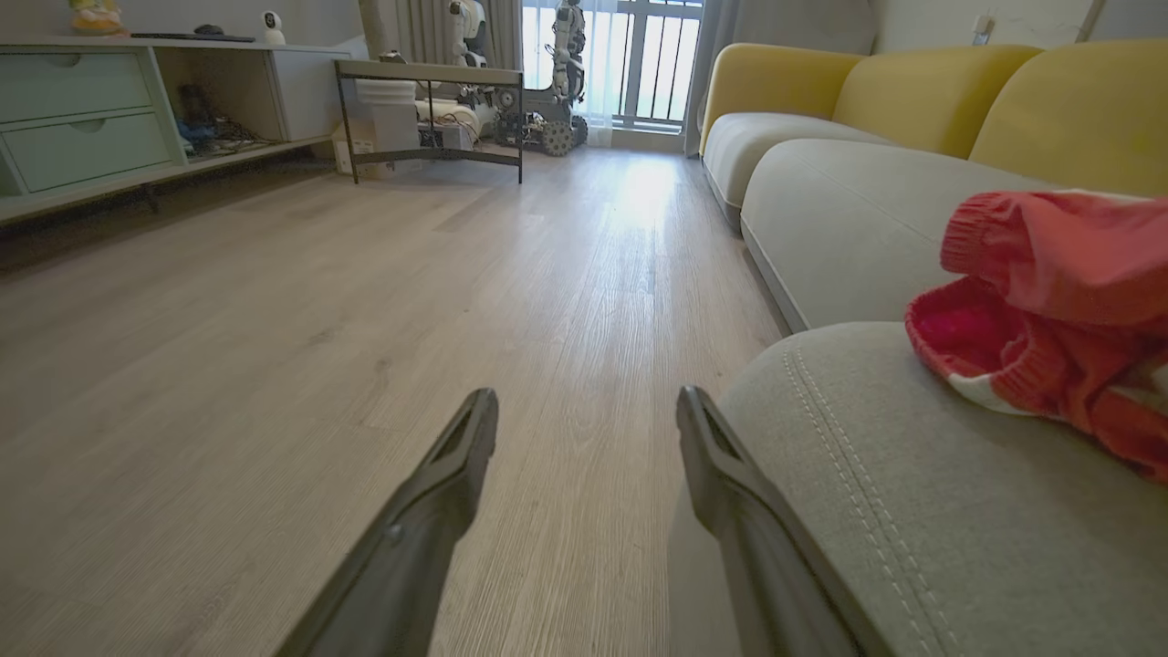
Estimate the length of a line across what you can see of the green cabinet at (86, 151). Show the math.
Real size ≈ 14.6 cm
Edges: (80, 121), (92, 180)
Apparent size = √((92 - 80)² + (180 - 121)²) = 60 px
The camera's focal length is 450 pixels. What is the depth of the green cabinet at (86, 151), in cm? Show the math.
Depth = focal length × real size / apparent size = 450 × 14.6 / 60 = 109.5 cm
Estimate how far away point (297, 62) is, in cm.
171.7
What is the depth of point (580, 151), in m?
3.101
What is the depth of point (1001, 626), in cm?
12.9
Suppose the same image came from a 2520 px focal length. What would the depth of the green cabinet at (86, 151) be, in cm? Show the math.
Depth = focal length × real size / apparent size = 2520 × 14.6 / 60 = 613.2 cm
